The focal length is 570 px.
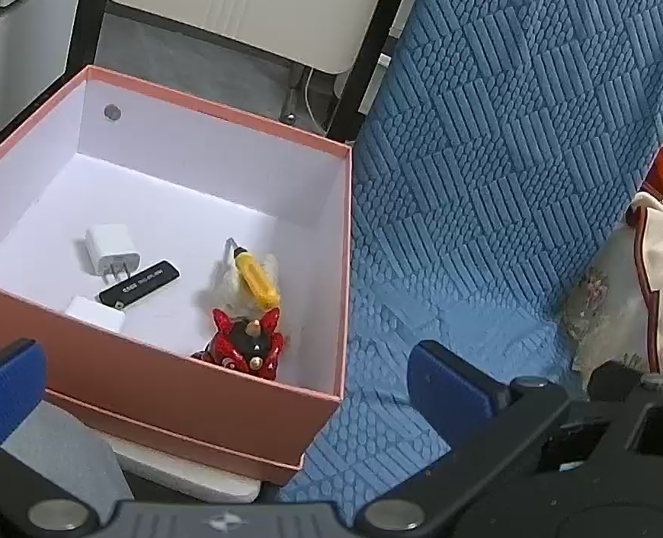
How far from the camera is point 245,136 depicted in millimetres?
604

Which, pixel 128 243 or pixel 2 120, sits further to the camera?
pixel 2 120

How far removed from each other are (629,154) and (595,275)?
168 mm

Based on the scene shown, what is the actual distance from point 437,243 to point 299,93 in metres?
1.58

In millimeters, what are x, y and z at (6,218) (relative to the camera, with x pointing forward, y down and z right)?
(470, -44, -301)

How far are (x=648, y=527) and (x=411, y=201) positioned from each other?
60.8 centimetres

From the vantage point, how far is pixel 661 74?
56.2 cm

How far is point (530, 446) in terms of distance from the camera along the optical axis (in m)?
0.09

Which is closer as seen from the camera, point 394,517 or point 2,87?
point 394,517

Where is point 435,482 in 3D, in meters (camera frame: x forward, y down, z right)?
(0.075, 0.029, 0.015)

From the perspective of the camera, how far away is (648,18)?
1.745 feet

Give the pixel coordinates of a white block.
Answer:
(97, 316)

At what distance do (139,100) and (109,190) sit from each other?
0.349 feet

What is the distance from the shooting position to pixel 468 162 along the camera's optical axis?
63.4cm

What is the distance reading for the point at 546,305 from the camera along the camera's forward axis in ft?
2.40

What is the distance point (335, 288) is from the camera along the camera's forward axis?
455mm

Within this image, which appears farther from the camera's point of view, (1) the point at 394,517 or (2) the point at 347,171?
(2) the point at 347,171

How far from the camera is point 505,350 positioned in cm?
64.1
